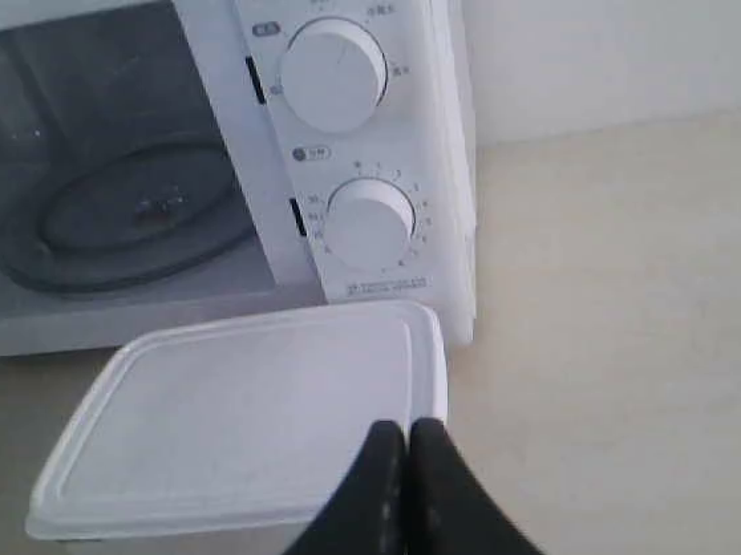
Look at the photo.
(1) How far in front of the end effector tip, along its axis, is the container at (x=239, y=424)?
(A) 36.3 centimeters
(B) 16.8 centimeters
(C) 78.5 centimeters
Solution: B
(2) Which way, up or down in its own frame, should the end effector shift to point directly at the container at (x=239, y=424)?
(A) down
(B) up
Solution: A
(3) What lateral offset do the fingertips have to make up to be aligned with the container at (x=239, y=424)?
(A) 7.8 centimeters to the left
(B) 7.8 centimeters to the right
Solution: A
